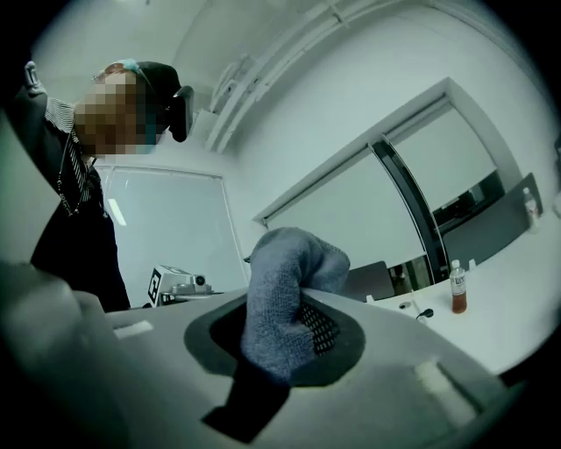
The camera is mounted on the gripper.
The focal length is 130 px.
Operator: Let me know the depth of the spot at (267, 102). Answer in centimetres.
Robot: About 131.3 cm from the camera.
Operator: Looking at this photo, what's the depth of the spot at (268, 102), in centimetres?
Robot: 130.2 cm or so.
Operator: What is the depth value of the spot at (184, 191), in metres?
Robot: Depth: 1.102 m.
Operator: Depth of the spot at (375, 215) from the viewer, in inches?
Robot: That's 31.7 in.
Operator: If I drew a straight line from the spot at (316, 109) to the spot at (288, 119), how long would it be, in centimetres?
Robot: Roughly 30.2 cm in a straight line.
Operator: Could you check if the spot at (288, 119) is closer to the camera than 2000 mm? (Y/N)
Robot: Y.
